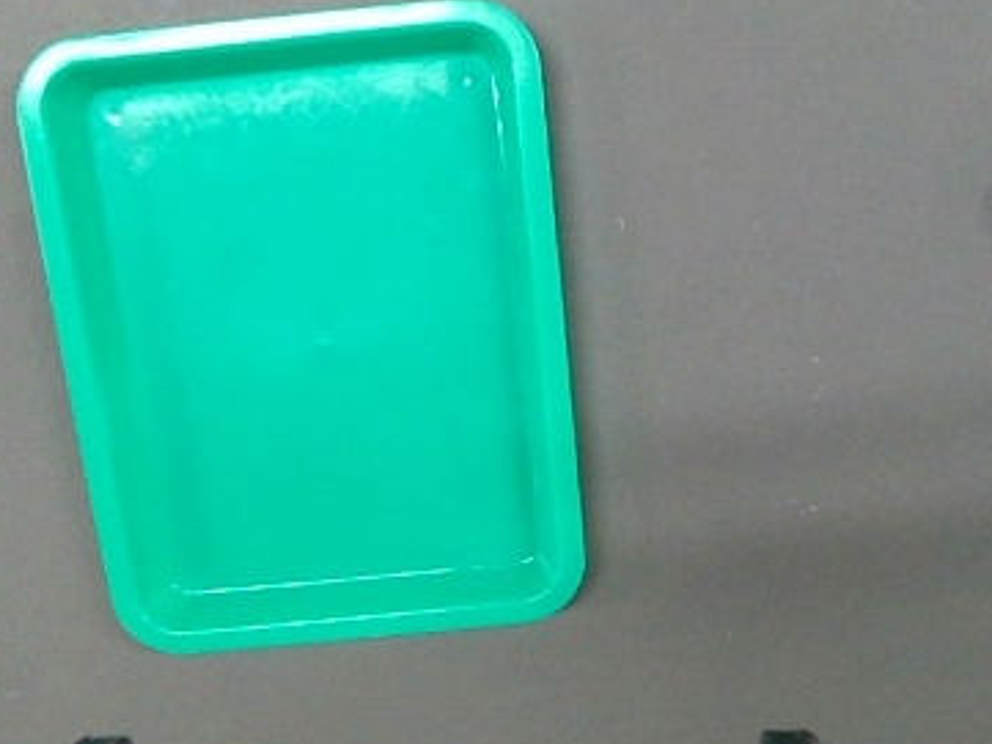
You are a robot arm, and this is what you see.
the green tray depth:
57 cm
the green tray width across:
26 cm
